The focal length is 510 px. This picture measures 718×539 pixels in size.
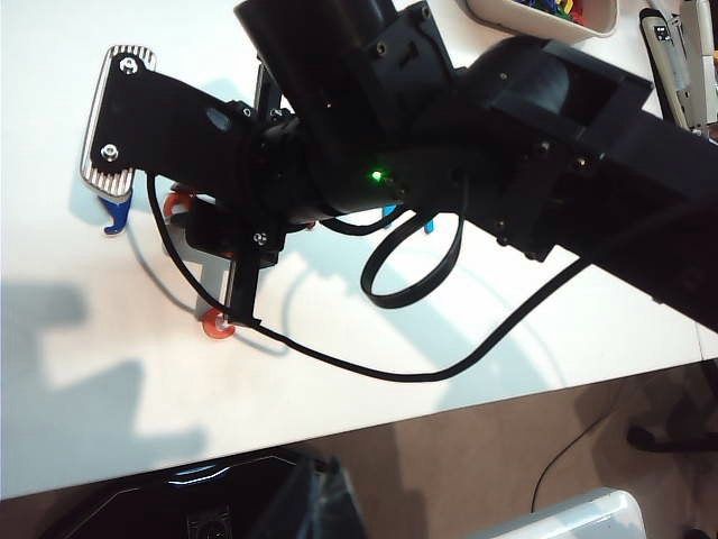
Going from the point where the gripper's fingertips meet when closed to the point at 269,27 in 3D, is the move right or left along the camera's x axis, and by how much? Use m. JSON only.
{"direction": "left", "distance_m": 0.030}

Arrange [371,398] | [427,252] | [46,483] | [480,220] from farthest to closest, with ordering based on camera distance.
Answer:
[427,252] → [371,398] → [46,483] → [480,220]

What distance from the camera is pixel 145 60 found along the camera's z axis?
0.815 feet

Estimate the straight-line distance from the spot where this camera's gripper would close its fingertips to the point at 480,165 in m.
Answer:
0.125

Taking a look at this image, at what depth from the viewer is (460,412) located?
1.346 metres

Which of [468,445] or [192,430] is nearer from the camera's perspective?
[192,430]

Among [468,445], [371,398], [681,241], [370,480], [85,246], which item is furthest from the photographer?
[468,445]

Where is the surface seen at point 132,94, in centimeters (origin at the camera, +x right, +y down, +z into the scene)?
(-11.1, -8.3, 24.2)

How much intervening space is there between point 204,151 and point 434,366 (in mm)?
268

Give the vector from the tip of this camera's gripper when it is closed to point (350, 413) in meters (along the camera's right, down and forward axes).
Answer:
(-0.005, 0.074, 0.305)

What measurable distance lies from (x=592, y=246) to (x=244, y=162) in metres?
0.179

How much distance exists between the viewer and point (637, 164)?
0.537ft

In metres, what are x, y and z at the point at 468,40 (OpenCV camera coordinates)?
(0.101, -0.233, 0.519)

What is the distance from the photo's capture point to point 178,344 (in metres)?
0.356

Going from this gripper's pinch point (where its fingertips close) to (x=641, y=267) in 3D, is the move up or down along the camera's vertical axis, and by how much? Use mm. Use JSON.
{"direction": "up", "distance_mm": 39}

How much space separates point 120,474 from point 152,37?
31.1 cm

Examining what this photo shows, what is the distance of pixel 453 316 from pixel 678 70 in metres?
0.458

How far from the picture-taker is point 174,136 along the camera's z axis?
0.253 meters

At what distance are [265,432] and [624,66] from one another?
586 mm

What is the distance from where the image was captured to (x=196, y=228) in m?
0.290

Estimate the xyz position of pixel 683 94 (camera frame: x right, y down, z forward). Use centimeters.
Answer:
(38.9, -21.8, 63.2)

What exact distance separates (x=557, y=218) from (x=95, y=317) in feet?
0.972

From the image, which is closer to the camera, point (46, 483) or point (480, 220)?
point (480, 220)

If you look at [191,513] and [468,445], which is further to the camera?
[468,445]

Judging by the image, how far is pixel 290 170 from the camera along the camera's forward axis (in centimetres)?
25.8

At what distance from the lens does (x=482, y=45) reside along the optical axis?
526 mm

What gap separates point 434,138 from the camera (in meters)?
0.188
